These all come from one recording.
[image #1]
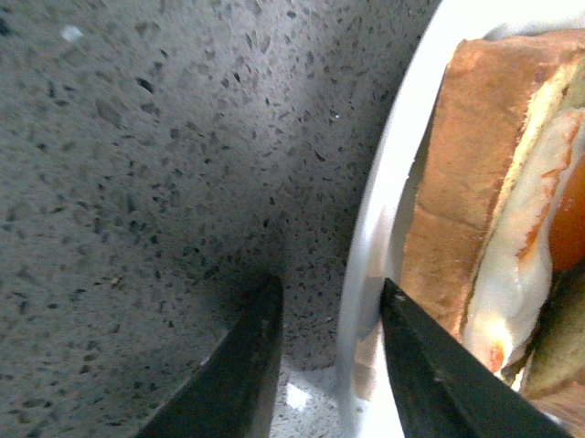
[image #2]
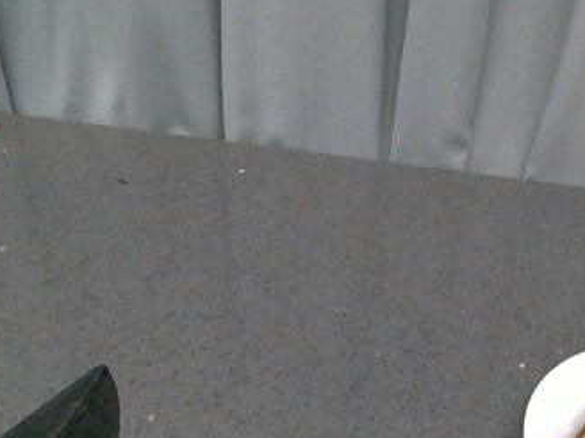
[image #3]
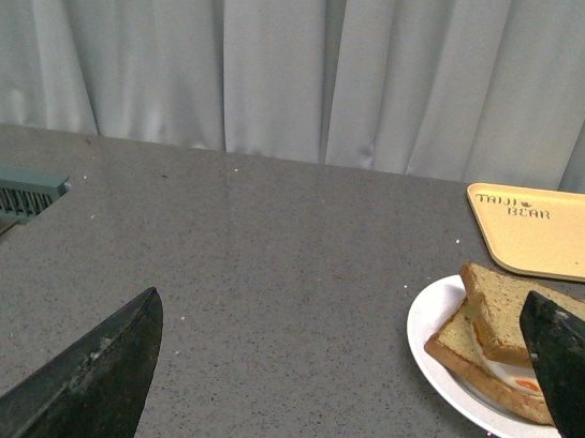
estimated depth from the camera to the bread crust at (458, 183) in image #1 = 86mm
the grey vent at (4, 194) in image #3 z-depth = 681mm
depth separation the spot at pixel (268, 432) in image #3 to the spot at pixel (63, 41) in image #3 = 391mm
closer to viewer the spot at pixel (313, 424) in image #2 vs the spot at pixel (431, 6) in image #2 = the spot at pixel (313, 424) in image #2
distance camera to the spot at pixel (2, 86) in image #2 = 847mm
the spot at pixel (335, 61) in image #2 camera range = 716mm
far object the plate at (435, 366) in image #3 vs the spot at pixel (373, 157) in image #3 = the spot at pixel (373, 157) in image #3
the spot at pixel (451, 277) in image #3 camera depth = 473mm
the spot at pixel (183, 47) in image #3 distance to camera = 696mm
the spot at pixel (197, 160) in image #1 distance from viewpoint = 73mm
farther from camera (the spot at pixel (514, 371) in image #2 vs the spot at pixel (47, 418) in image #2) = the spot at pixel (514, 371) in image #2
